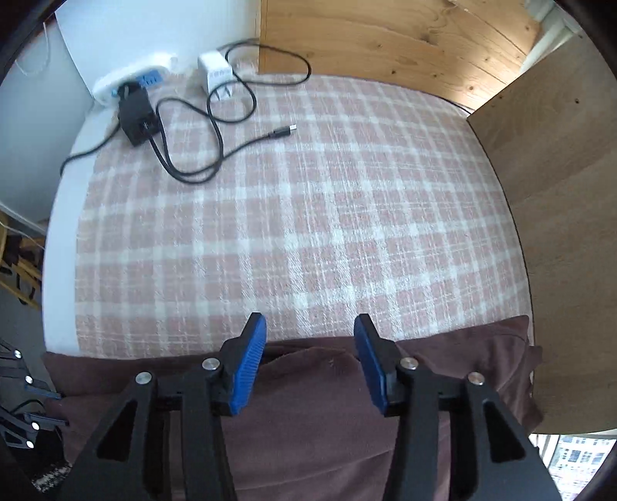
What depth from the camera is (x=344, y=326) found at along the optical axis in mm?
203

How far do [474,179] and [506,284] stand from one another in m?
0.164

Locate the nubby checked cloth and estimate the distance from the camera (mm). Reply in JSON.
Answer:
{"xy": [308, 216], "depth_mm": 223}

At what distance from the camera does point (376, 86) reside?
29.4 cm

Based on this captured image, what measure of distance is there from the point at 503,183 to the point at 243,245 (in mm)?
388

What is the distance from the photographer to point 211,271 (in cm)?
19.9

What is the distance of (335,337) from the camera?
0.649ft

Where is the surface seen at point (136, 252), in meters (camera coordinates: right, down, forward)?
(-0.172, -0.001, 0.192)

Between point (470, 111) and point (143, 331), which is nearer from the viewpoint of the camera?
point (143, 331)

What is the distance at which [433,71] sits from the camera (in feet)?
0.795

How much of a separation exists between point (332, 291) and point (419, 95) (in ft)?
1.197

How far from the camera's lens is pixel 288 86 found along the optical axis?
264mm

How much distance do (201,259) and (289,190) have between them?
106 millimetres

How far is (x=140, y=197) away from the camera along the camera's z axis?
0.204 m

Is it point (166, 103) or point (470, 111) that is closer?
point (166, 103)

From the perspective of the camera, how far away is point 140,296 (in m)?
0.183

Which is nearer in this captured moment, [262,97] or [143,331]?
[143,331]

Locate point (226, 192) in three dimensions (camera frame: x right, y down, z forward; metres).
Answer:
(-0.081, -0.061, 0.218)
